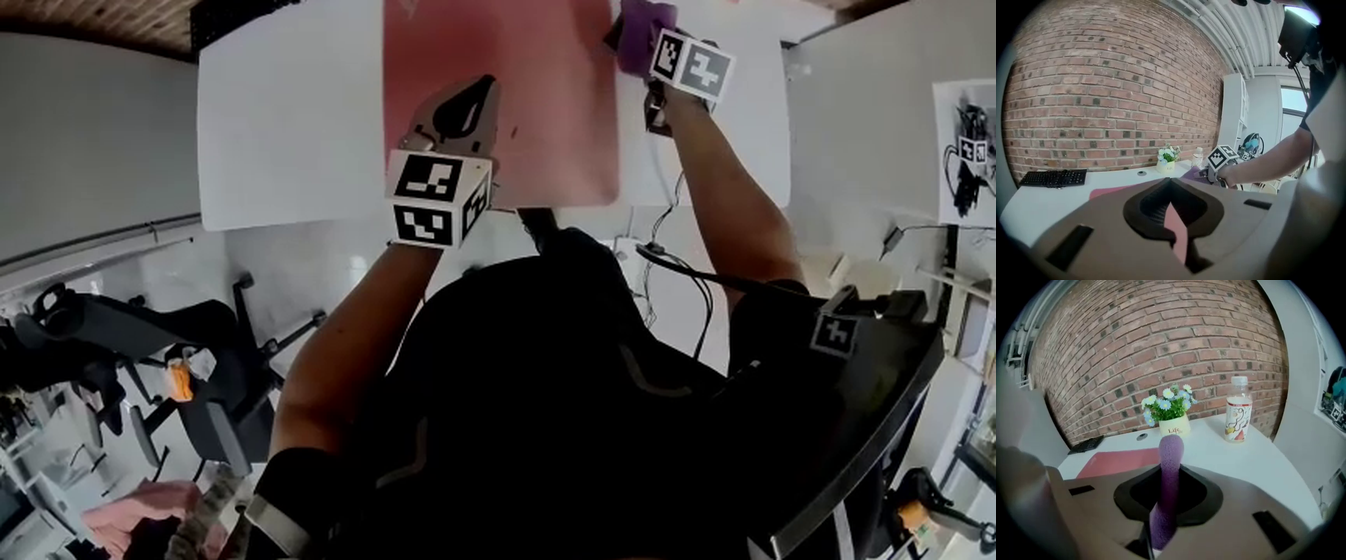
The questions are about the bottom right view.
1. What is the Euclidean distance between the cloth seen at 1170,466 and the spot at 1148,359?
40.9 centimeters
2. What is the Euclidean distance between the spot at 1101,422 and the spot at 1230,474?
68.4 centimeters
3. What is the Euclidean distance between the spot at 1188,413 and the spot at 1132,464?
34.2 centimeters
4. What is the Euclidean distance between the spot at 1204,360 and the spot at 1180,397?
24.6 centimeters
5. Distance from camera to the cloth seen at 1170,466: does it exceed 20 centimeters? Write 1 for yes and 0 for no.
0
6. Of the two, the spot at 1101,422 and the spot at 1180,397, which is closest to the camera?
the spot at 1180,397
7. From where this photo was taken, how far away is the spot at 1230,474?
14.3 centimeters
